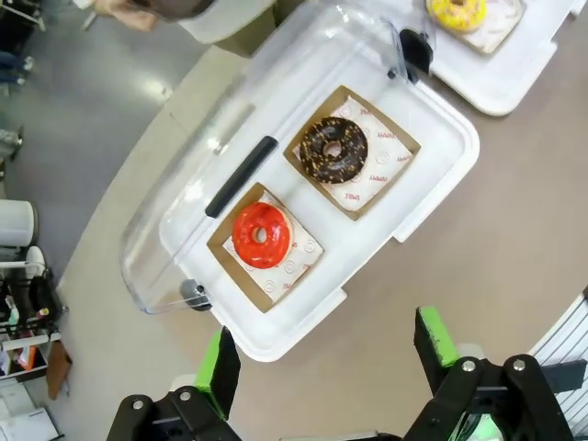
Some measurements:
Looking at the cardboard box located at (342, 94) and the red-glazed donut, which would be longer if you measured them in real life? cardboard box
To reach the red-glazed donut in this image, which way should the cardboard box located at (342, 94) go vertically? down
